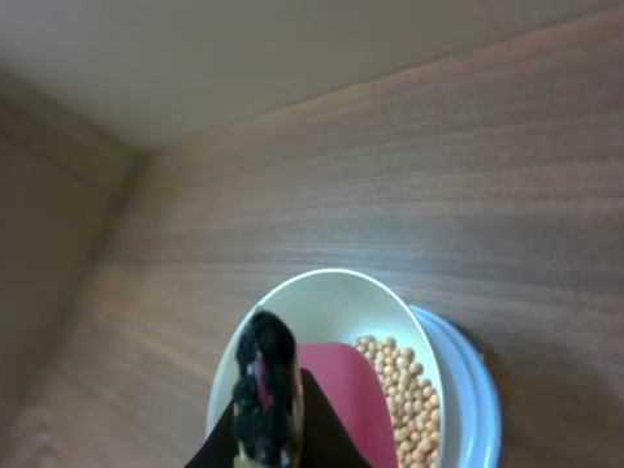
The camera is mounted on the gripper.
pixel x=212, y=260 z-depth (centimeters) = 55
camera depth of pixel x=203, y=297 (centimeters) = 53
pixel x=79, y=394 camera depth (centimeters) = 64
